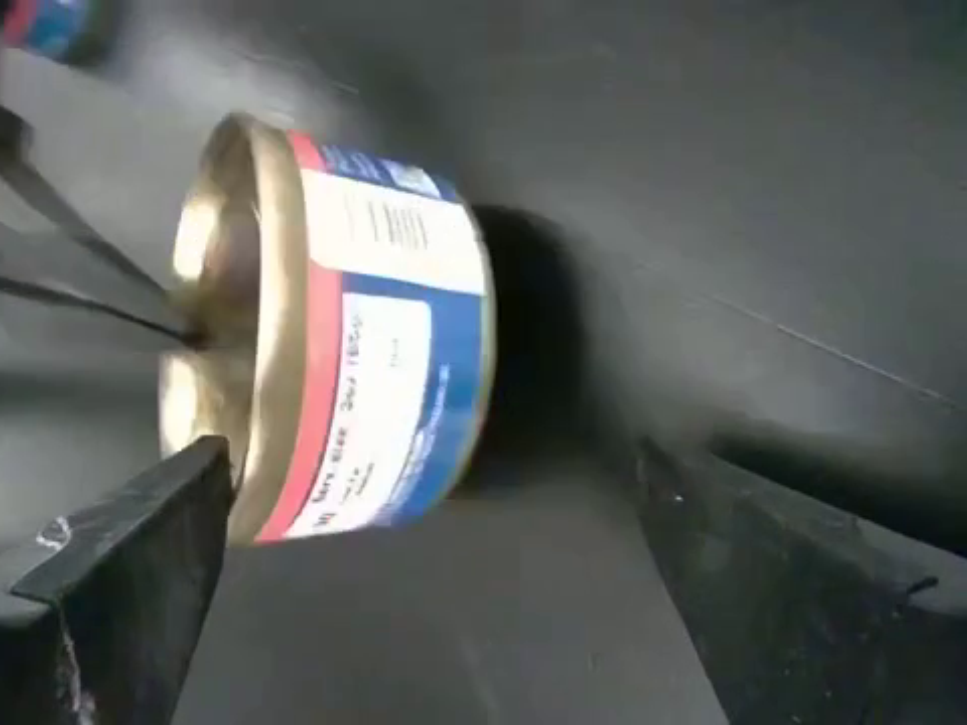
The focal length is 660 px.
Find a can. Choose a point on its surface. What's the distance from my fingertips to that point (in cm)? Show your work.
Where the fingertips would meet: pixel (451, 471), depth ≈ 10.9 cm
Can: pixel (335, 284), depth ≈ 11.2 cm
Ahead = object depth - fingertip depth = 11.2 - 10.9 = 0.3 cm
Right of the fingertips ≈ -2.0 cm
Down from the fingertips ≈ -3.1 cm
Total distance = √(ahead² + right² + down²) = √(0.3² + (-2.0)² + (-3.1)²) = 3.7 cm
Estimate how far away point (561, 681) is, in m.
0.142
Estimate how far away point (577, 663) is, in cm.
14.0
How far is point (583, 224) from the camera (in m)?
0.144
